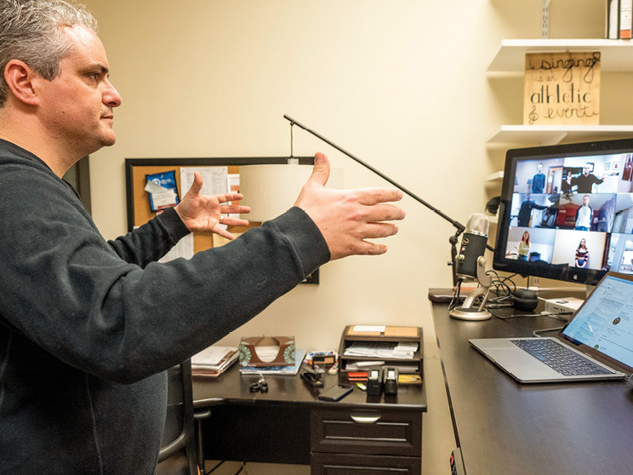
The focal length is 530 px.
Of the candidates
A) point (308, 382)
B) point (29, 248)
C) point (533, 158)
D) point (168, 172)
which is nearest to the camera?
point (29, 248)

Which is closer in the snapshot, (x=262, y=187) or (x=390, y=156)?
(x=262, y=187)

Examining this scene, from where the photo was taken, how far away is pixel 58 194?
728 millimetres

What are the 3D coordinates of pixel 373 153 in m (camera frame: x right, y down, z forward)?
(0.26, -0.38, 2.39)

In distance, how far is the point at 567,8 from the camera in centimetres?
223

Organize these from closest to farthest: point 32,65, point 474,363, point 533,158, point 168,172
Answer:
point 32,65
point 474,363
point 533,158
point 168,172

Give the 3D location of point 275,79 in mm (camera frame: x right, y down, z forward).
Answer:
(-192, -731, 2441)

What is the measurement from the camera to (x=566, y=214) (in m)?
1.65

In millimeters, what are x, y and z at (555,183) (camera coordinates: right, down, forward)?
(757, -171, 1690)

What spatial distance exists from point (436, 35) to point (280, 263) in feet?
6.43

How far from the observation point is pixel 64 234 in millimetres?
675

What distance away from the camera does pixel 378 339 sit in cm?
219

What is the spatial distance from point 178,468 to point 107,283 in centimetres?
143

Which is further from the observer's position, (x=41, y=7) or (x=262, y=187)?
(x=262, y=187)

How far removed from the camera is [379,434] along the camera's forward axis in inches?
75.5

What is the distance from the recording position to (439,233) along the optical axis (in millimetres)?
2394

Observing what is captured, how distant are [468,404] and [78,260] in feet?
2.25

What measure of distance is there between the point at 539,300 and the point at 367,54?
128 cm

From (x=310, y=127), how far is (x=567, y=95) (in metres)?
1.06

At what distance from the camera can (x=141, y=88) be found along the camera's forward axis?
2.52 m

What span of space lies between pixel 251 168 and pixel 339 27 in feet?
2.75

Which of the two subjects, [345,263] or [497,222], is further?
[345,263]

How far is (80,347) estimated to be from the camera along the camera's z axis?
631mm
